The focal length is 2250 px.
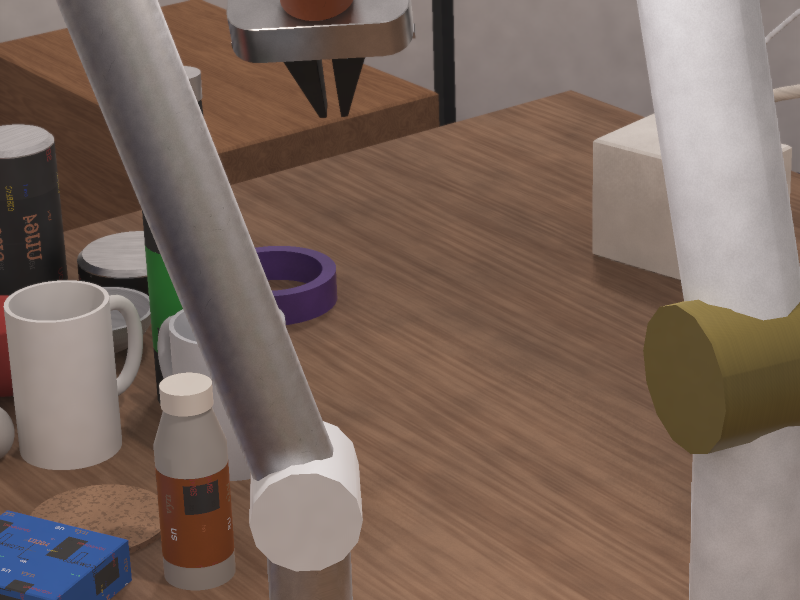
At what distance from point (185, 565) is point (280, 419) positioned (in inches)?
8.16

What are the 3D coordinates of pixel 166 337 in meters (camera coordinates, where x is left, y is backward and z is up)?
(0.153, -1.475, -0.025)

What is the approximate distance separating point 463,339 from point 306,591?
0.472 m

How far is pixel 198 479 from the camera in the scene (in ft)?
4.192

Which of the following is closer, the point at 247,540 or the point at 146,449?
the point at 247,540

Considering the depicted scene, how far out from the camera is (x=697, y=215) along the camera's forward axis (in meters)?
1.076

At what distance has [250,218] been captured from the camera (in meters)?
1.841

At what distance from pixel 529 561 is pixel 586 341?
1.017 feet

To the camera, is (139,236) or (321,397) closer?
(321,397)

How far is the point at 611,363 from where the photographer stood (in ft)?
5.147

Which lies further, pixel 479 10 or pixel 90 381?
pixel 479 10

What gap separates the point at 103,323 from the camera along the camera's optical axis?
1429mm

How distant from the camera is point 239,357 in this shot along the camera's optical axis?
3.645 feet

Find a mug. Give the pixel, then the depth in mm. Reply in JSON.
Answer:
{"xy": [68, 371], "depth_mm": 1421}

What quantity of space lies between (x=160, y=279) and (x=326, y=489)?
386 mm

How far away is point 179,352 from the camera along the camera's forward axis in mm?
1407

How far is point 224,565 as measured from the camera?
4.294 feet

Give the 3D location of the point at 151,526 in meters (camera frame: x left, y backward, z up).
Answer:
(0.151, -1.369, -0.138)
